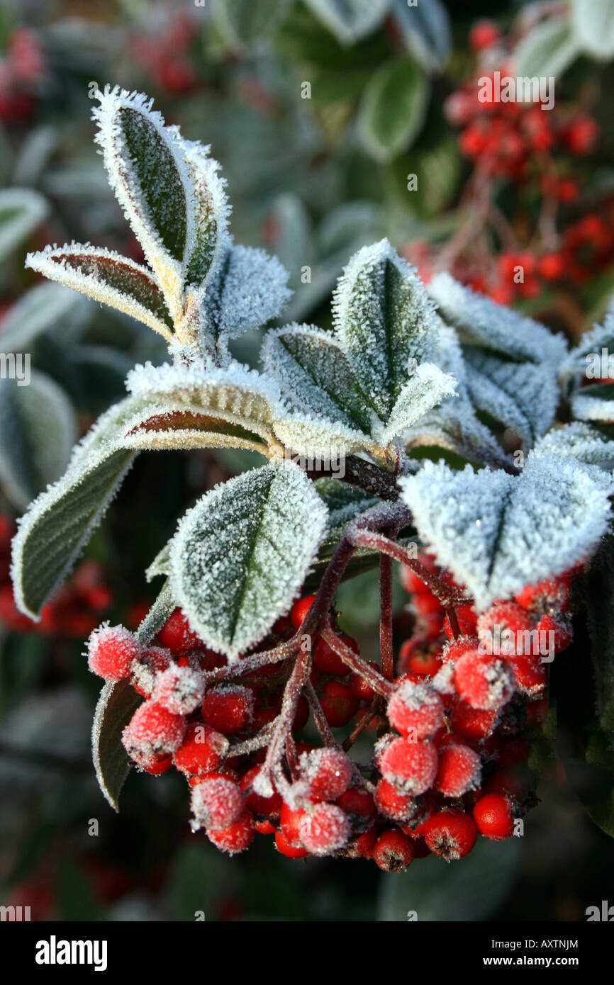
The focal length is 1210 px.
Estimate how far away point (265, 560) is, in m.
0.14
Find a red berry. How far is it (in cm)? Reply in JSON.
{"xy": [153, 732], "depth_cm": 14.6}
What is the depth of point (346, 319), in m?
0.16
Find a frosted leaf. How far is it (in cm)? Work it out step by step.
Position in the image: (164, 193)
Edge pixels: (118, 88), (203, 290)
Size in pixels = sqrt((203 - 118)^2 + (290 - 88)^2) = 219 px
True size ≈ 2.7 cm
Depth = focal length * true size / size in pixels = 1210 * 2.7 / 219 = 14.9 cm
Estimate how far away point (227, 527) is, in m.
0.15
